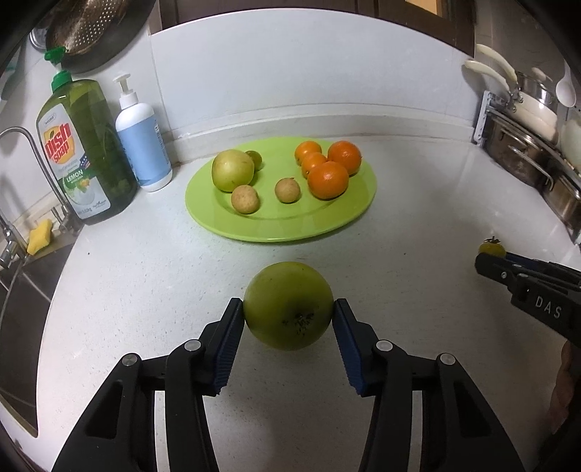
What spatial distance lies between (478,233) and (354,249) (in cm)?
16.8

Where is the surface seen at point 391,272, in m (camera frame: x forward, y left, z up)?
(0.170, -0.086, -0.022)

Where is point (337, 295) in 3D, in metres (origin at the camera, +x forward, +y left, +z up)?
(0.162, -0.038, -0.036)

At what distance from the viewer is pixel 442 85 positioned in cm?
30.9

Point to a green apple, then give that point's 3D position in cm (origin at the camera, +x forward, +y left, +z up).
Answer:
(289, 305), at (10.1, -0.1, -2.7)

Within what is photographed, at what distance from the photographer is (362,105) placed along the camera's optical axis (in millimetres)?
343

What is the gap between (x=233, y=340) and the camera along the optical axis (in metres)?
0.092

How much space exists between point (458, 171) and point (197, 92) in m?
0.456

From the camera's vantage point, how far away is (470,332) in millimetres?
124

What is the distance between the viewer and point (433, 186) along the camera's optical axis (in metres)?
0.255

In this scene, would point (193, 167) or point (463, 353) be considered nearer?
point (463, 353)

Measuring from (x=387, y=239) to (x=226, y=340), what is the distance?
0.169 meters

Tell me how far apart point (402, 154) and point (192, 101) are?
1.184 ft

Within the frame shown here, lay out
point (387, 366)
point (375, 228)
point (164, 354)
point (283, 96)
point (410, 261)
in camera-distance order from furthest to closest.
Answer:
point (283, 96) → point (375, 228) → point (410, 261) → point (164, 354) → point (387, 366)

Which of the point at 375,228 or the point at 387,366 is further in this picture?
the point at 375,228

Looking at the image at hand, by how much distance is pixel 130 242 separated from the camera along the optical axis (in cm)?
21.8

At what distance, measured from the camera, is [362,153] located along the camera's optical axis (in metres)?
0.319

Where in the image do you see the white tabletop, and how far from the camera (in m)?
(418, 225), 0.205 m

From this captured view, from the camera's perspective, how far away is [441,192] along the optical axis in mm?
245
